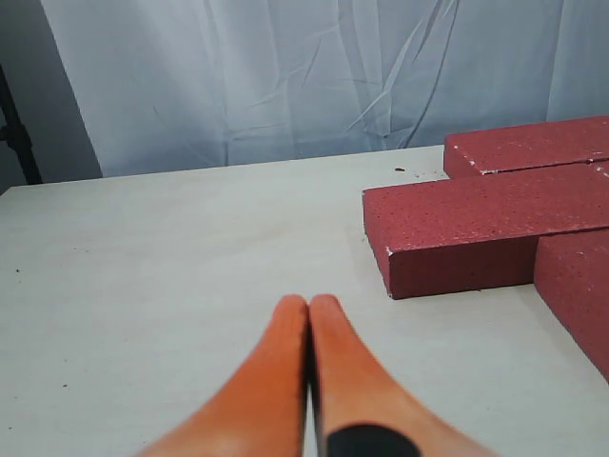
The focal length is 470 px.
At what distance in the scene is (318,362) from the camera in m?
0.09

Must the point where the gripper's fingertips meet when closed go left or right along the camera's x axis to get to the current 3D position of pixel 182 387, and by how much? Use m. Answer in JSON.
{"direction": "left", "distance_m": 0.091}

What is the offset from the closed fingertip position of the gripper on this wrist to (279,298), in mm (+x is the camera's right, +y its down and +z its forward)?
(-24, 51, 306)

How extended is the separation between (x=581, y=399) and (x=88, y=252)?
0.48m

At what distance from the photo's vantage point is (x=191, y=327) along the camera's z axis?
1.326 ft

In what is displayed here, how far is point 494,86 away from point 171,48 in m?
0.49

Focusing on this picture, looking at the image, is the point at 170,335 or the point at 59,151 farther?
the point at 59,151

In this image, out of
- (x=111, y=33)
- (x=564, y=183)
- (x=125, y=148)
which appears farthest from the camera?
(x=125, y=148)

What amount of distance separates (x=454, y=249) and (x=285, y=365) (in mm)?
330

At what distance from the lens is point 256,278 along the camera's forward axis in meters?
0.46

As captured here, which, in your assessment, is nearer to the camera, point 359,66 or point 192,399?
point 192,399

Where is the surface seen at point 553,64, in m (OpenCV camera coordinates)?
(0.378, -0.217, 0.717)

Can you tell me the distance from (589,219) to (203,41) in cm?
53.9

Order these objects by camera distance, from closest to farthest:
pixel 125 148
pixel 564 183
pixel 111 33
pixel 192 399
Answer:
pixel 192 399
pixel 564 183
pixel 111 33
pixel 125 148

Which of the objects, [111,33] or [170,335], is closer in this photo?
[170,335]

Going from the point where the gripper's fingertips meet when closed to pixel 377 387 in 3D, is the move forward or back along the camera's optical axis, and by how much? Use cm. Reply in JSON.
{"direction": "back", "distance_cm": 4.4}

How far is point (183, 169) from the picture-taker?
77.7 cm

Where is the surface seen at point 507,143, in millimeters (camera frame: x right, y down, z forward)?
(241, -76, 557)

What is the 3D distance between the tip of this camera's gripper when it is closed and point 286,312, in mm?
19

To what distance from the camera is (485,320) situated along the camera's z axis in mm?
379

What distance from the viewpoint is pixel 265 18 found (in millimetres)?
669

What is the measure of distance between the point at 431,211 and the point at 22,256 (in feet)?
1.46

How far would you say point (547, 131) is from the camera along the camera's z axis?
57.7cm

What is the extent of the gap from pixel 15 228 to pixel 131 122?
0.764 ft

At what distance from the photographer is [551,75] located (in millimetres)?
725

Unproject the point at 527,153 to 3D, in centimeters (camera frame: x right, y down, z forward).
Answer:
(25.1, -6.0, 52.8)

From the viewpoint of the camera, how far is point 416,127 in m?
0.76
